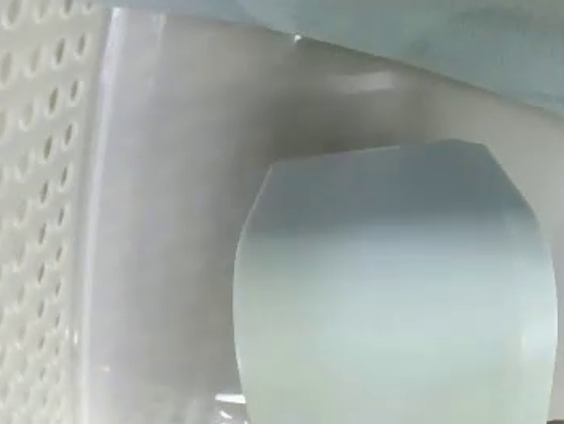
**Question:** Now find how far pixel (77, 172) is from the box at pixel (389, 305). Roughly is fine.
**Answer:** 11 cm

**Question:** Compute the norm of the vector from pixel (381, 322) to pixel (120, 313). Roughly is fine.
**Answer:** 13 cm

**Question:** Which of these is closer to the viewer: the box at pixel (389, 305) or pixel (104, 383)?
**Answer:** the box at pixel (389, 305)

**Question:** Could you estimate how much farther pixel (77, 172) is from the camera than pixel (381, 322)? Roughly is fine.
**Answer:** 8 cm

